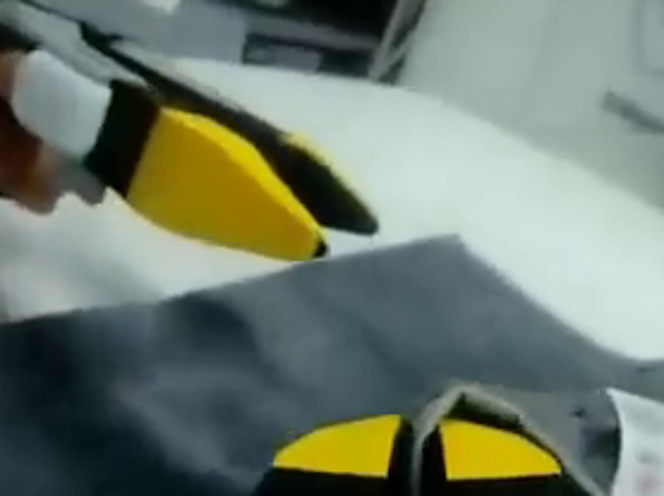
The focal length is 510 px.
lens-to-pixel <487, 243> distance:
16 inches
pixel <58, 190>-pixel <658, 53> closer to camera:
pixel <58, 190>
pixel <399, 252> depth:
13 inches
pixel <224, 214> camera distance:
5 inches
